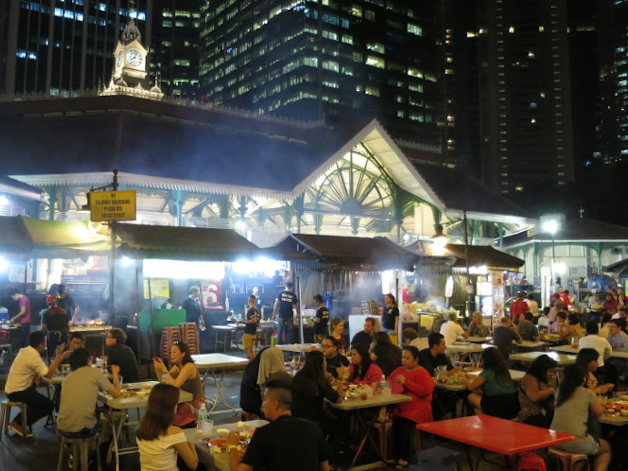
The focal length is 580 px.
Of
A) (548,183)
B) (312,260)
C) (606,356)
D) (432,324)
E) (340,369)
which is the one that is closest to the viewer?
(340,369)

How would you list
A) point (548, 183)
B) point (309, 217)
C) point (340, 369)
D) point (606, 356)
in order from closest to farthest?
point (340, 369) < point (606, 356) < point (309, 217) < point (548, 183)

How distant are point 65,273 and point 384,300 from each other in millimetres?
9668

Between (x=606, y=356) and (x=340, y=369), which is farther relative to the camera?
(x=606, y=356)

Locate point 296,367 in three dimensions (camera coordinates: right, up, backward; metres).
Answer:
(-0.27, -2.05, -9.07)

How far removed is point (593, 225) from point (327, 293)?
70.1 feet

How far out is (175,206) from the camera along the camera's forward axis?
1831cm

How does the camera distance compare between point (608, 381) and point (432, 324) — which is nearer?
point (608, 381)

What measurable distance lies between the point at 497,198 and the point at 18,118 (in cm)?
1962

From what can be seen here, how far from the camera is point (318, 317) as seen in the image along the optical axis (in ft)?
46.9

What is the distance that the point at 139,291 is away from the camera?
14.8 m

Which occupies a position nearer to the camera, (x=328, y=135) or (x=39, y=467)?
(x=39, y=467)

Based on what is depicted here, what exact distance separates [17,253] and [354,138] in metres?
11.0

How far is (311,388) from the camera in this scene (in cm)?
661

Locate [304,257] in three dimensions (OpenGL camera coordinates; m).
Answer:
(-0.24, -0.54, -14.29)

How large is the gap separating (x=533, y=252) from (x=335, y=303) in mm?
18639

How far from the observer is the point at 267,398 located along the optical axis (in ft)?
14.7

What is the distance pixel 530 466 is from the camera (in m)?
5.60

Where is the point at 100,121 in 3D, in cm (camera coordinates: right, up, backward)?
(-712, 381, -1958)

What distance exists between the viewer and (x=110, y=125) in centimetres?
1910

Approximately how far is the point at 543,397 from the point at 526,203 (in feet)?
152

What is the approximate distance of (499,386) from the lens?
704 centimetres

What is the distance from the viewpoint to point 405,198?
22578mm
